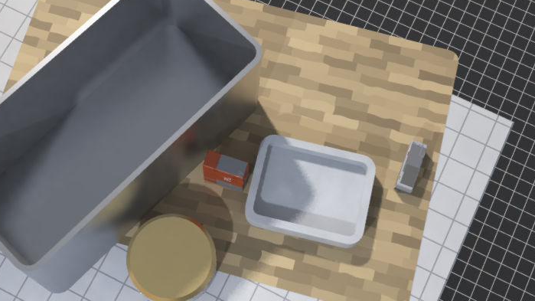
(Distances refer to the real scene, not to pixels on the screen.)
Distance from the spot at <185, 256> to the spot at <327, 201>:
15.3 cm
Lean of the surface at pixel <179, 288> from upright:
90 degrees
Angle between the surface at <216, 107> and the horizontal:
89 degrees
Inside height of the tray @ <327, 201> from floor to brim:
1.3 cm
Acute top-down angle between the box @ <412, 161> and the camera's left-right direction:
69 degrees
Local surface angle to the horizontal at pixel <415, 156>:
0 degrees
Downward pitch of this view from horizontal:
73 degrees
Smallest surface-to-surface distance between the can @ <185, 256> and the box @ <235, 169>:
4.6 cm
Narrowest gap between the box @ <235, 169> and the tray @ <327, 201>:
0.5 cm
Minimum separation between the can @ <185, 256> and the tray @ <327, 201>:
4.2 cm
